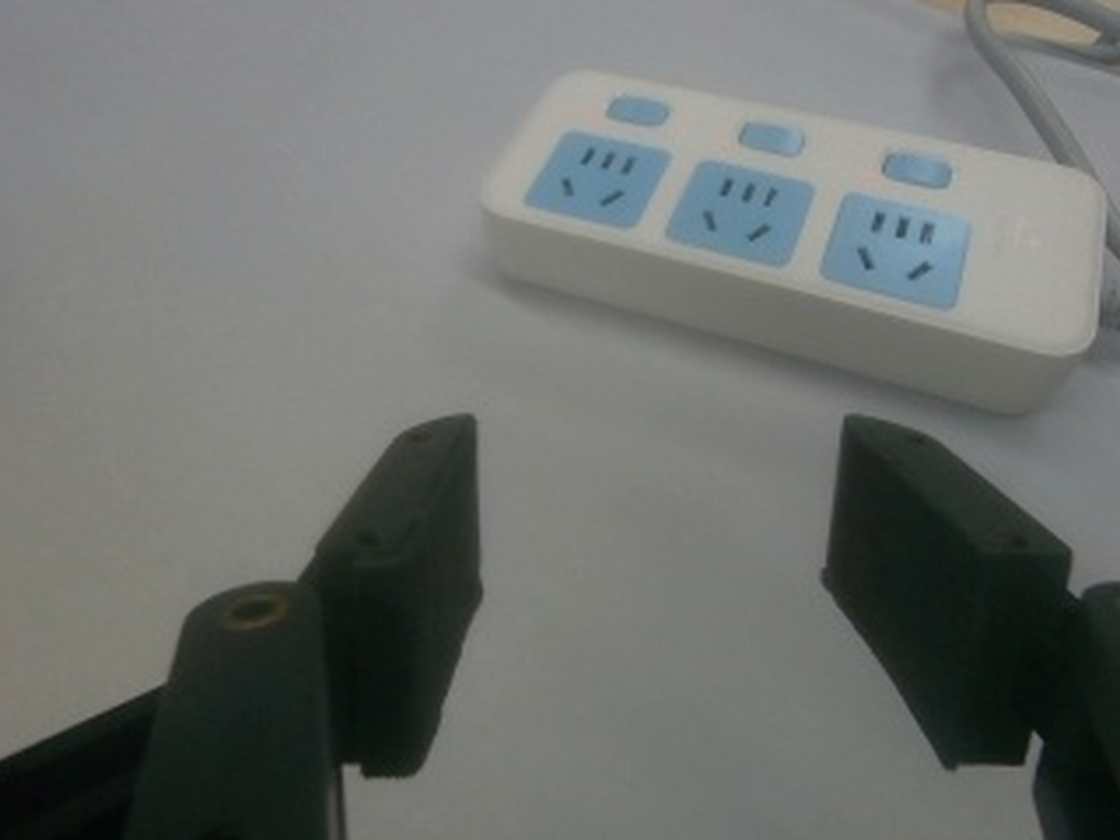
The span of the power strip along its longest direction is 0.162 m.
The camera depth at the power strip is 0.198 m.
